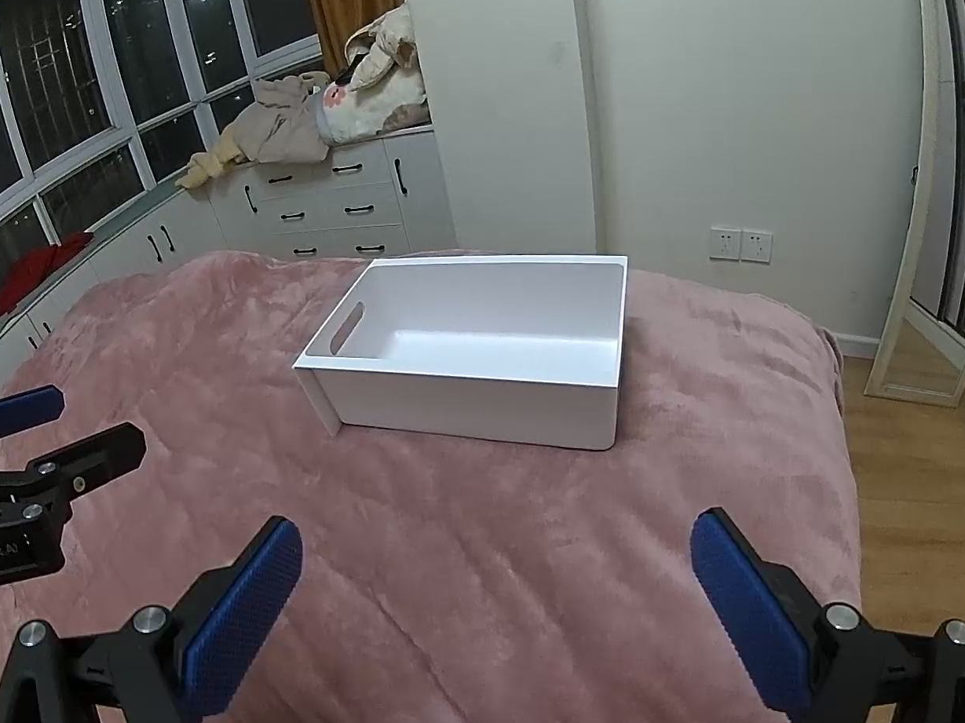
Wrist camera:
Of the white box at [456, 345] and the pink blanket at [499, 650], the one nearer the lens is the pink blanket.
